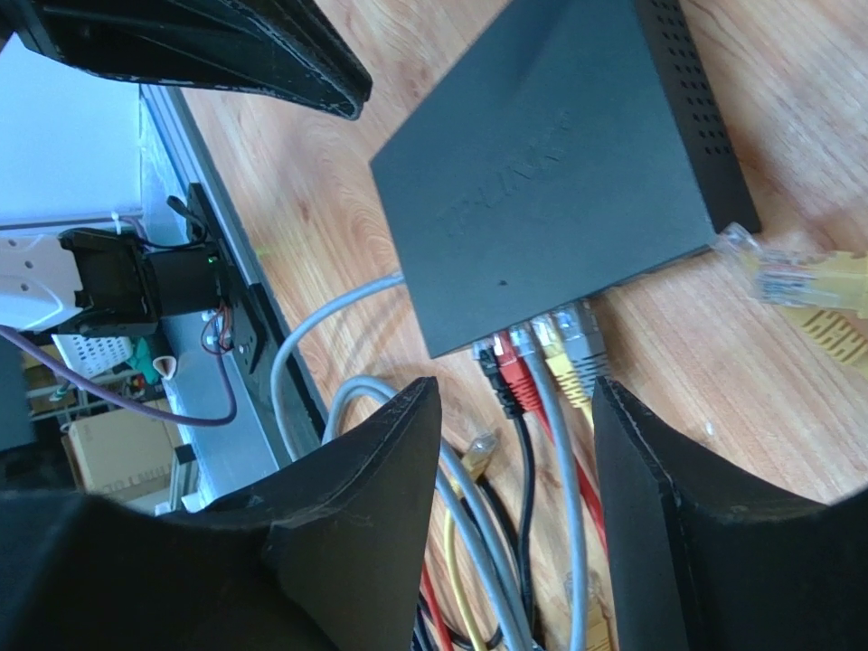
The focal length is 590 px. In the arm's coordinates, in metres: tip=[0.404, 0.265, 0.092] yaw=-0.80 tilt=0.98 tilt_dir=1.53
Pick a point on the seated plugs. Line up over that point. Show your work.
Seated plugs: pixel (561, 364)
Where the gripper would land: (672, 337)
Offset right in the image: about -0.039 m
Offset up in the image: about -0.015 m
Image right, in the arm's axes = (cos(yaw), sin(yaw)) = (cos(-0.80), sin(-0.80)) = (0.697, -0.717)
Image up, in the arm's axes = (-sin(yaw), cos(yaw)) = (0.717, 0.697)
Move = offset right * image right + offset up * image up = -0.039 * (0.697, -0.717) + (-0.015) * (0.717, 0.697) = (-0.038, 0.018) m
Target = tip + move = (0.404, 0.265) + (-0.038, 0.018) = (0.366, 0.283) m
Distance to move = sqrt((-0.038)^2 + 0.018^2) = 0.042 m
Already lined up (within 0.02 m)? 0.042 >= 0.02, so no
